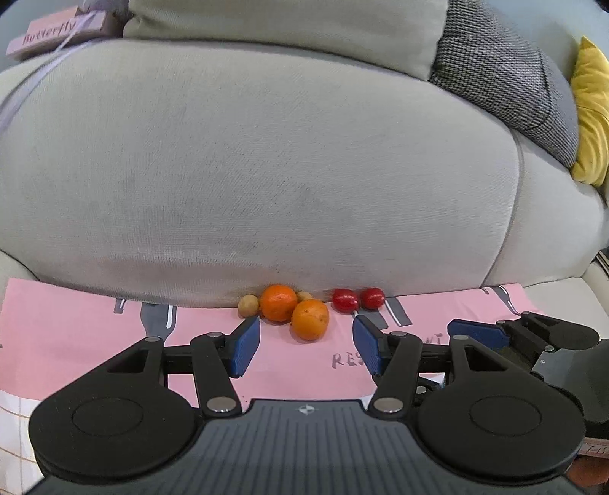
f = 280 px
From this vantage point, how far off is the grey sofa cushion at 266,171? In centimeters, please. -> Roughly 27.1 centimeters
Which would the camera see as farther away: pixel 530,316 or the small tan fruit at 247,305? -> The small tan fruit at 247,305
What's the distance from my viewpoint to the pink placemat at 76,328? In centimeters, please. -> Roughly 22.6 centimeters
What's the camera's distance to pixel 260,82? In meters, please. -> Roughly 0.240 meters
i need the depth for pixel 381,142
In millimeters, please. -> Roughly 292 millimeters
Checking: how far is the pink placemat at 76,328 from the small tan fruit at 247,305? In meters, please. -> Roughly 0.206 meters
